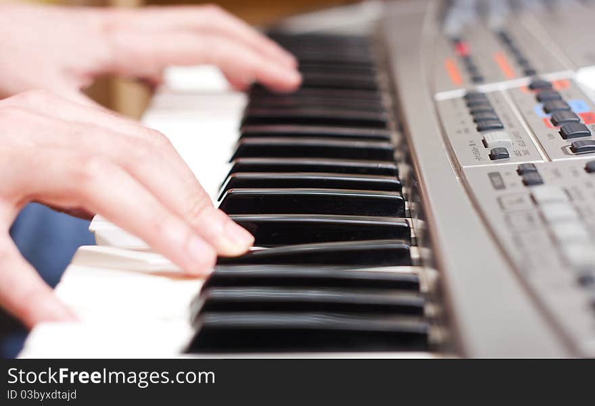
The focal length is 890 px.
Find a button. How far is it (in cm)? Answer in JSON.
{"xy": [570, 232], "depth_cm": 32.3}
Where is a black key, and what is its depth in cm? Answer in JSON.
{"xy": [307, 332], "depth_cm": 32.1}
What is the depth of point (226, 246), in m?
0.361
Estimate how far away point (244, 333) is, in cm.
32.0
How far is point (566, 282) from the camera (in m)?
0.308
